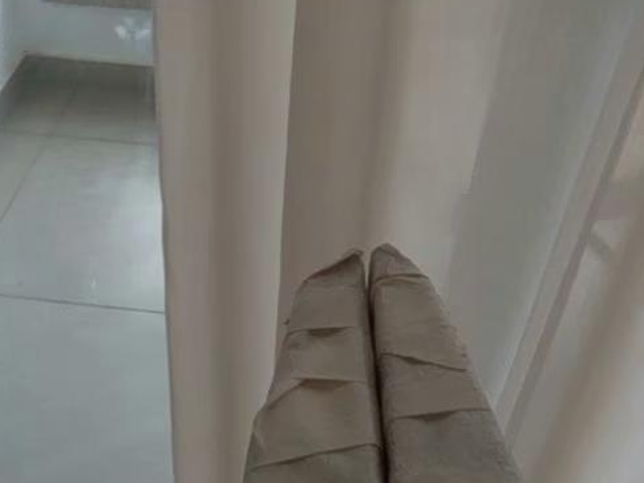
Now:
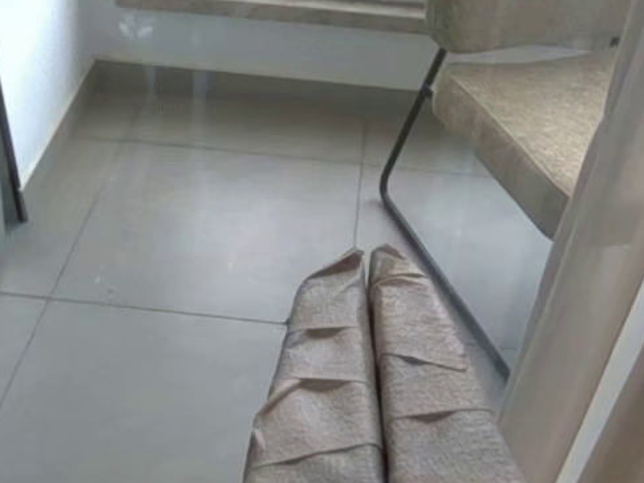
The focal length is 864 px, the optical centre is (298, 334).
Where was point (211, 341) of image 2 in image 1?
[116, 334]
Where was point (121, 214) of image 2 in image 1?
[39, 208]
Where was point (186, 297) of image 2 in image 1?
[95, 291]
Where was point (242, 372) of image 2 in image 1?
[143, 364]
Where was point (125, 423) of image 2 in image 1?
[21, 415]
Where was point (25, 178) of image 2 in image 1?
out of view
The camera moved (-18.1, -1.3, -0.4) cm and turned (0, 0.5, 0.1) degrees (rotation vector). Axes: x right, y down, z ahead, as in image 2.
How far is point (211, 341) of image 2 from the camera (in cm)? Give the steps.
In image 1: (116, 334)
Lens distortion: small
With the camera's turn undone = (116, 334) rotated by (0, -0.5, -0.1) degrees = (108, 334)
Parallax in x = 108 − 211 = -103 px
Pixels from centre = 108 − 298 = -190 px
Depth = (focal length × move right − pixels from centre × move ahead) ÷ parallax = (864 × (-18.1) − (-190) × (-0.4)) ÷ (-103) = (-15638.4 − 76) ÷ (-103) = -15714.4 ÷ (-103) = 152.6 cm
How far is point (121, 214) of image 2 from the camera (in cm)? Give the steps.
In image 1: (39, 208)
Lens distortion: small
With the camera's turn undone = (39, 208) rotated by (0, -0.5, -0.1) degrees = (31, 208)
Parallax in x = 31 − 121 = -90 px
Pixels from centre = 31 − 298 = -267 px
Depth = (focal length × move right − pixels from centre × move ahead) ÷ parallax = (864 × (-18.1) − (-267) × (-0.4)) ÷ (-90) = (-15638.4 − 106.8) ÷ (-90) = -15745.2 ÷ (-90) = 174.9 cm
